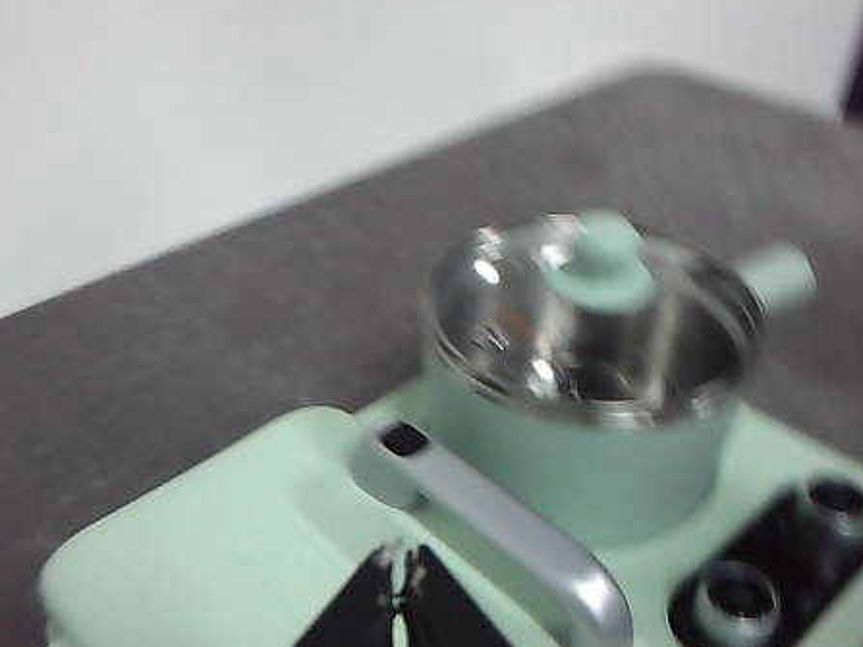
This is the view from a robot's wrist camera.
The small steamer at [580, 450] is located 26.2 centimeters from the end effector's fingertips.
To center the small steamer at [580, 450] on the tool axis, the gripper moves 7.5 centimeters right and 9.4 centimeters down.
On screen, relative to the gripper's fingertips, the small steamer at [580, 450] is higher.
